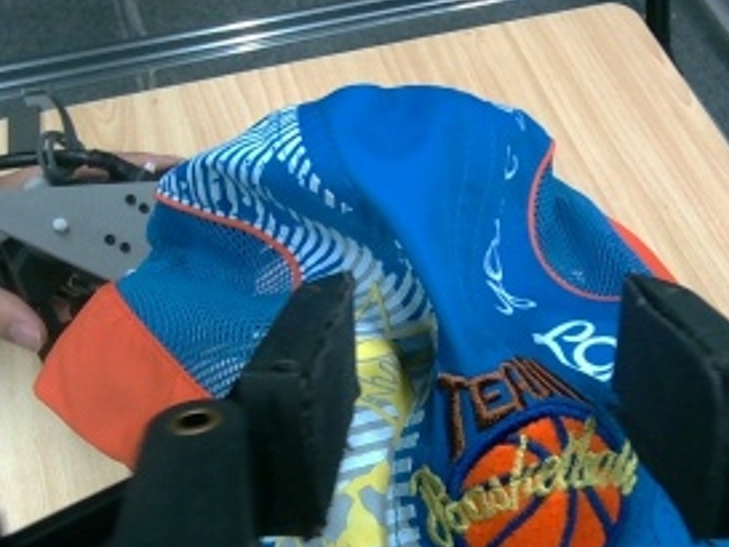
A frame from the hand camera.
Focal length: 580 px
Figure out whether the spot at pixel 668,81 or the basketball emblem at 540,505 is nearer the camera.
The basketball emblem at 540,505 is the nearer one.

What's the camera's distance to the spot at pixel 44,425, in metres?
Its depth is about 0.356 metres.

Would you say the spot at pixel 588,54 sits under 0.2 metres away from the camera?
Nope

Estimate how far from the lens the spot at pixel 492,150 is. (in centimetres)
I'd say 14.6 centimetres.

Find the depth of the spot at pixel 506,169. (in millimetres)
I'd estimate 152 millimetres.

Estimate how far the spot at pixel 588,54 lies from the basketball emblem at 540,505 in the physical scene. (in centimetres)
My estimate is 49.8 centimetres.

